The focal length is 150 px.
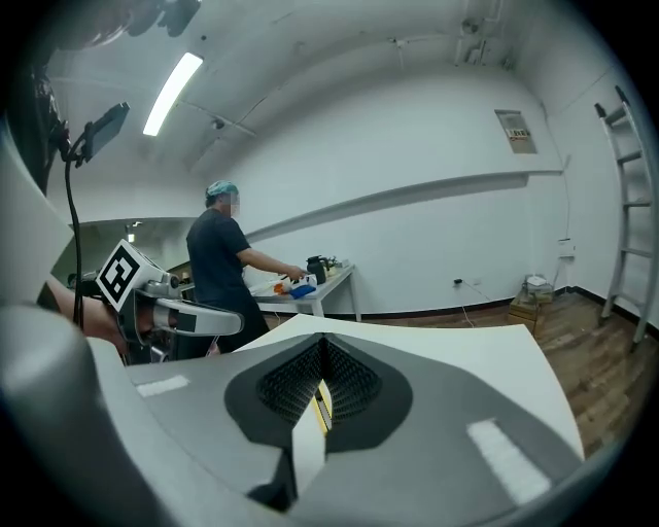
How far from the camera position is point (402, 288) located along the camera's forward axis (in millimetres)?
1683

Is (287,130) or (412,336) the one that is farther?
(287,130)

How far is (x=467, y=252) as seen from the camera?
4.268ft

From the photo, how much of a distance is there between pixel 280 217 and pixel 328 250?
2.785ft

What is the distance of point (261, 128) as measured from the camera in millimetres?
1912

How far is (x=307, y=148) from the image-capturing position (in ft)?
5.594

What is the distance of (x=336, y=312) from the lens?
2.053 meters

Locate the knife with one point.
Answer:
[322, 405]

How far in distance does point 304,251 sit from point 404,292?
1376 mm

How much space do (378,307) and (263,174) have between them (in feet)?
8.209

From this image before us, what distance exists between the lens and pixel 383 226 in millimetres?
1625

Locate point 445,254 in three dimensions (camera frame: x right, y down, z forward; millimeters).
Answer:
(1200, -78, 1411)

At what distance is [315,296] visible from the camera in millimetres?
1025

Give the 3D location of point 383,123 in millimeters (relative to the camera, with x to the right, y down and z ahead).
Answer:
(565, -1483, 1280)

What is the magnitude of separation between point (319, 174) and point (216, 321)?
1.934 m

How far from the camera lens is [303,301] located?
1.046 meters

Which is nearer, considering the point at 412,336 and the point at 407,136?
the point at 412,336

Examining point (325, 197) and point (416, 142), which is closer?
point (416, 142)
